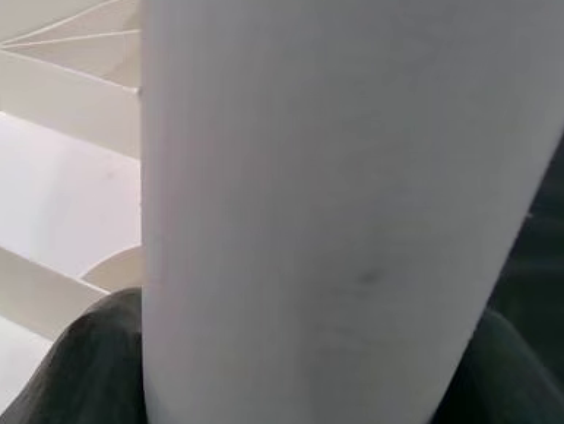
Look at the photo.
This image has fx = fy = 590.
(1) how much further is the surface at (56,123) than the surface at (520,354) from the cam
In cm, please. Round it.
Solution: 21 centimeters
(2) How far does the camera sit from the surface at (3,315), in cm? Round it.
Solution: 17 centimeters
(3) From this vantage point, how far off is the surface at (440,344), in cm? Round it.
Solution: 6 centimeters
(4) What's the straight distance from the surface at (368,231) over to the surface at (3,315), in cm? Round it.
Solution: 15 centimeters
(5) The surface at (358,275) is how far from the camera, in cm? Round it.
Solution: 5 centimeters
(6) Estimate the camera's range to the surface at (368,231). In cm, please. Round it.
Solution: 5 centimeters
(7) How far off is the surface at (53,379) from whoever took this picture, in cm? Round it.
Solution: 6 centimeters
